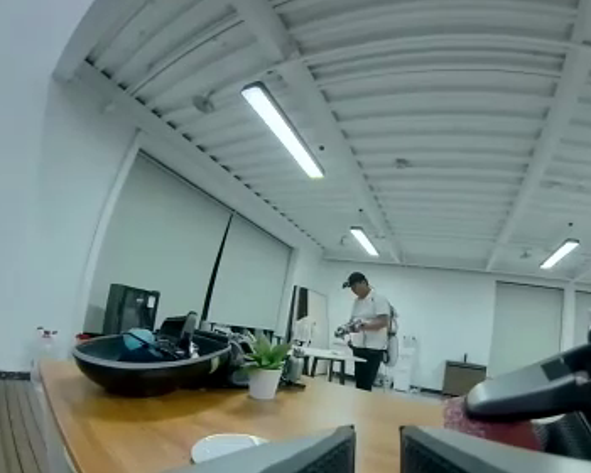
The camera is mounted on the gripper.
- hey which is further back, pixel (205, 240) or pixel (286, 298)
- pixel (286, 298)
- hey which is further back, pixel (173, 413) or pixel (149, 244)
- pixel (149, 244)
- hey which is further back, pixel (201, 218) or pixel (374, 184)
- pixel (201, 218)
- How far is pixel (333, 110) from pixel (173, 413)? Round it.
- 2.6 m
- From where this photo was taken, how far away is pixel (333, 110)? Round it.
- 2.4 m
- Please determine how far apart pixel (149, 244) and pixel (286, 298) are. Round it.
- 2.8 m
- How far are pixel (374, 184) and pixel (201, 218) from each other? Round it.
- 2.5 m
